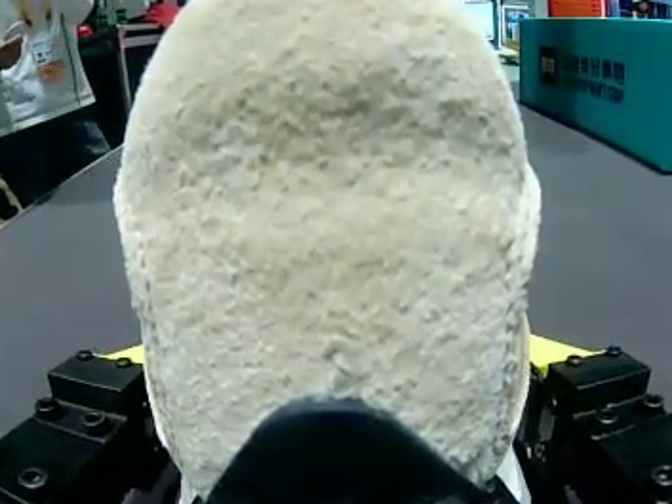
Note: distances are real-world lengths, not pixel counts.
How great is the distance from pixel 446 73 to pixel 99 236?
0.284m

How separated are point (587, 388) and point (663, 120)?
0.346 m

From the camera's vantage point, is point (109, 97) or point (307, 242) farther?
point (109, 97)

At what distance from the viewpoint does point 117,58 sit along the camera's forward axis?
1574mm

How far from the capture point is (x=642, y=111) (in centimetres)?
29.0

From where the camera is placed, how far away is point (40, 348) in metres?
0.155

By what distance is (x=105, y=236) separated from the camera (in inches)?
10.18

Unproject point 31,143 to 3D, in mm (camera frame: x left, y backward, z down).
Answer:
(906, -913, -280)

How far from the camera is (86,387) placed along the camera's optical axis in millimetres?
70

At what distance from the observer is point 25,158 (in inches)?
35.92

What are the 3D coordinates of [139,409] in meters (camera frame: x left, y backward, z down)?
(0.042, -0.075, 0.035)

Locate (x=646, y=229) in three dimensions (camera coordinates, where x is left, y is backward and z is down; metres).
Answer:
(-0.199, -0.204, -0.007)

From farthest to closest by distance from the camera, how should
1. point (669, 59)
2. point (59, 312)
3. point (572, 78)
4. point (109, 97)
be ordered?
point (109, 97) → point (572, 78) → point (669, 59) → point (59, 312)

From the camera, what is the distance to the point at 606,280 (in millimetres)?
170

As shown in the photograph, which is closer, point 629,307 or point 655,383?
point 655,383

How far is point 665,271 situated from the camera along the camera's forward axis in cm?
16.5

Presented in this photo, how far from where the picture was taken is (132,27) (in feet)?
5.224

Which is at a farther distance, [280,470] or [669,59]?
[669,59]

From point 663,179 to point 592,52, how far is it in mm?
183

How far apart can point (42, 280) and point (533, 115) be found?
58.9 cm

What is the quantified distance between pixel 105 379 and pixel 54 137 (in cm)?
126.1

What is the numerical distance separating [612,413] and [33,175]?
1.327 meters

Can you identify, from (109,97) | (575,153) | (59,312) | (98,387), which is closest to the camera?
(98,387)
